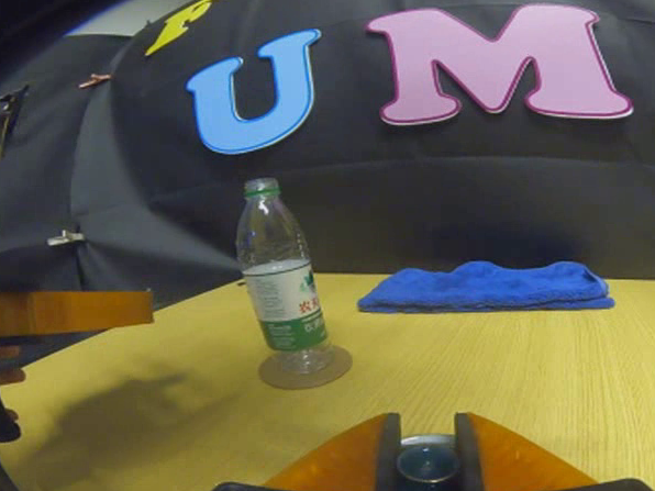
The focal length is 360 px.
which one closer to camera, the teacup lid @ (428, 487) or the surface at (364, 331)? teacup lid @ (428, 487)
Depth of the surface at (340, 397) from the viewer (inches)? 11.0
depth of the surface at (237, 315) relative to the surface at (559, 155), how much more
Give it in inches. 5.9
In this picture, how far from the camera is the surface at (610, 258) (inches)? 16.5
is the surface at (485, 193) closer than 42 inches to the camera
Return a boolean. True
